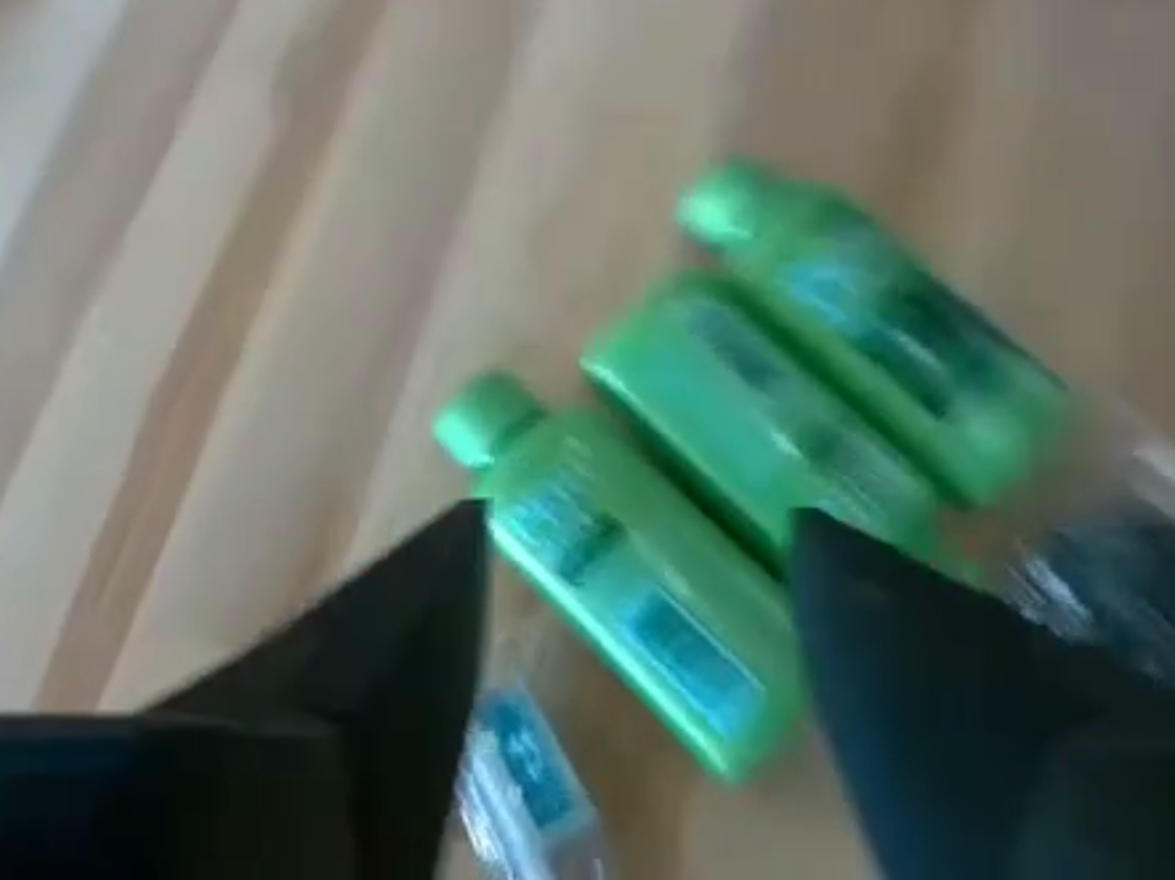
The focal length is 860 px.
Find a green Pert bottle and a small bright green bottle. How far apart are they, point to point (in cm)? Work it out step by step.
Green Pert bottle: pixel (649, 578), depth ≈ 17.3 cm
Small bright green bottle: pixel (780, 450), depth ≈ 18.1 cm
Offset across the image ≈ 3.8 cm
Depth offset = 18.1 - 17.3 = 0.8 cm
Total distance = sqrt(offset across the image^2 + depth offset^2) = sqrt(3.8^2 + 0.8^2) = 3.9 cm
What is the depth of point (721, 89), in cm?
24.3
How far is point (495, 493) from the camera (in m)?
0.183
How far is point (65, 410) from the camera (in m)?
0.218
